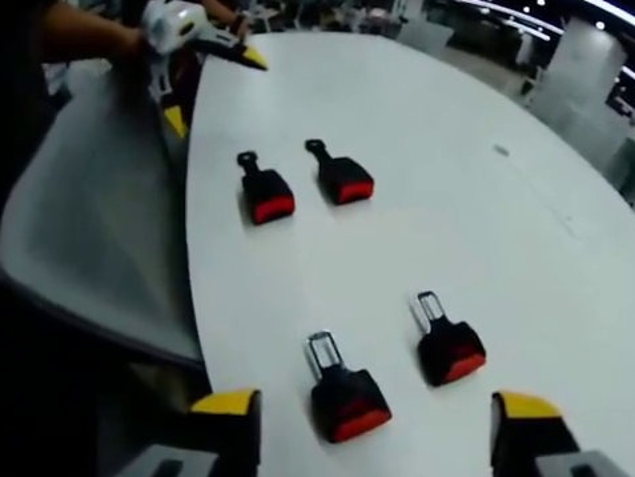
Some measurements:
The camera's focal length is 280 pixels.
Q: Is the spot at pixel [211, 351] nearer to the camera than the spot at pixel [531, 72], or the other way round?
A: spot at pixel [211, 351]
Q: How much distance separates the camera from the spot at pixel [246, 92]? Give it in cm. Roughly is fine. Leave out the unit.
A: 60
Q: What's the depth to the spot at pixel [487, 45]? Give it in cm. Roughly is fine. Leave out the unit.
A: 342
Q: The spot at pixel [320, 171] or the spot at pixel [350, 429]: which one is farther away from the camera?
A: spot at pixel [320, 171]
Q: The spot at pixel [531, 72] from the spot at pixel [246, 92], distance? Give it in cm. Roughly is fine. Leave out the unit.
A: 492
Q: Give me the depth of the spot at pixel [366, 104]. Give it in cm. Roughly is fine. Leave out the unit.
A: 57
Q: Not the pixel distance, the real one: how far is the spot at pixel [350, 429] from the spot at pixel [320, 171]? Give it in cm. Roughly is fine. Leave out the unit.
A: 29
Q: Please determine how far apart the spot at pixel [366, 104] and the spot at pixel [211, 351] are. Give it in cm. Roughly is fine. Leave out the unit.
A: 56
